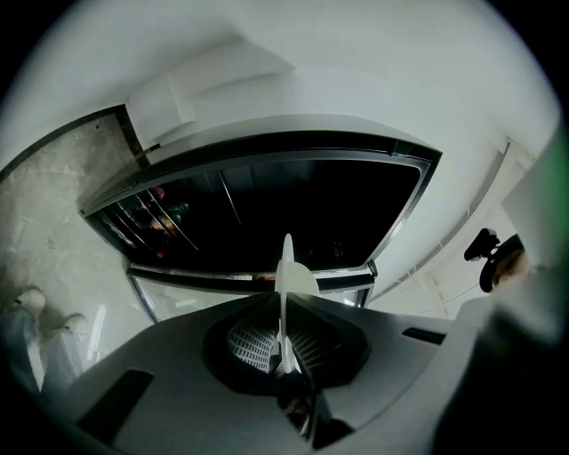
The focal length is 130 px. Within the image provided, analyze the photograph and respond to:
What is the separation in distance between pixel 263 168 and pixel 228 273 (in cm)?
37.6

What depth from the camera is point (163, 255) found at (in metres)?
0.409

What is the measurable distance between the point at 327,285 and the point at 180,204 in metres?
0.586

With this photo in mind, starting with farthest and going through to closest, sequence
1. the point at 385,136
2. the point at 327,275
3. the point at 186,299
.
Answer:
1. the point at 186,299
2. the point at 327,275
3. the point at 385,136

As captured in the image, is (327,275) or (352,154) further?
(327,275)

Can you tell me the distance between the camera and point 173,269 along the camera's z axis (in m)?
0.403

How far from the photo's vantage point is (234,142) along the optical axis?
0.131 m

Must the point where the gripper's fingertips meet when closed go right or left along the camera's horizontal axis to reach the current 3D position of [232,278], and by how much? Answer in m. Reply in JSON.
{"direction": "left", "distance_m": 0.171}

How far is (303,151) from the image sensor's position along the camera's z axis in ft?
0.450

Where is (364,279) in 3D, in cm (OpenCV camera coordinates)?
(23.1, 14.8, 34.0)

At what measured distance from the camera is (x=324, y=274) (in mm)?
372

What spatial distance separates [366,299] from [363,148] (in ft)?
1.396

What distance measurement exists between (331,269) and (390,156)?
31.9 cm

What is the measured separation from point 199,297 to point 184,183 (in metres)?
0.473

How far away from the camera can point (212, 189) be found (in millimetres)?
501

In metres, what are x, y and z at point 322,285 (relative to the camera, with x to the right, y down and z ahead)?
(0.104, 0.159, 0.348)

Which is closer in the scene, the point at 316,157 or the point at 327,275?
the point at 316,157

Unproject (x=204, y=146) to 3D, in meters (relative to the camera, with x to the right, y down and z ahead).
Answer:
(-0.097, -0.099, 0.132)

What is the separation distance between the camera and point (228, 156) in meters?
0.140

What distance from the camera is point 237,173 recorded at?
18.31 inches

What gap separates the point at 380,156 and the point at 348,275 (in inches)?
12.86

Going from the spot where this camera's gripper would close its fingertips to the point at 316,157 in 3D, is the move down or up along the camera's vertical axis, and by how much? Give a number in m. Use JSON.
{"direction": "up", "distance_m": 0.135}

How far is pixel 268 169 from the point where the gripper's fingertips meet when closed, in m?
0.443

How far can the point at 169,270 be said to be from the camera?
405mm

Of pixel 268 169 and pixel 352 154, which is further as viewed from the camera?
pixel 268 169

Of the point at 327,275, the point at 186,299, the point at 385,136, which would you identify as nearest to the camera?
the point at 385,136

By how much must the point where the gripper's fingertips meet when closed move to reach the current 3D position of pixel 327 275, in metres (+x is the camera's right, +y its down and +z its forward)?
(0.118, 0.087, 0.261)
